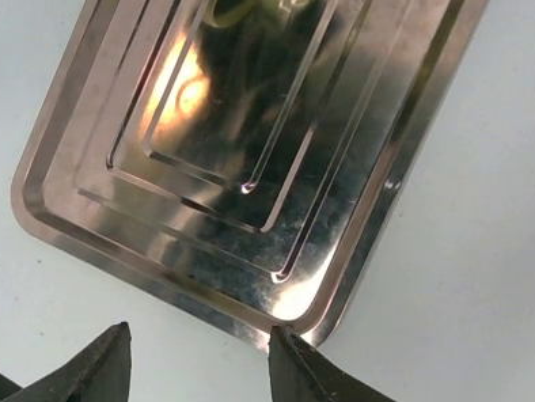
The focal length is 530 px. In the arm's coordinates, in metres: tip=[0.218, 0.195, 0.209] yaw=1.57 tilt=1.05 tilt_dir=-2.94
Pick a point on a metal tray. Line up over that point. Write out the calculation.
Metal tray: at (222, 166)
Spot straight below the gripper: (308, 338)
Gap right in the image ≈ -0.052 m
Gap up in the image ≈ 0.114 m
Image right, in the arm's axes = (cos(yaw), sin(yaw)) = (cos(1.57), sin(1.57)) = (0.001, 1.000)
Image up, in the arm's axes = (-sin(yaw), cos(yaw)) = (-1.000, 0.001)
Move = gap right × image right + gap up × image up = -0.052 × (0.001, 1.000) + 0.114 × (-1.000, 0.001) = (-0.114, -0.052) m
Target = tip + move = (0.218, 0.195) + (-0.114, -0.052) = (0.104, 0.143) m
Length of the move = √((-0.114)² + (-0.052)²) = 0.125 m
Lined up to begin with (within 0.02 m)? 0.125 ≥ 0.02, so no
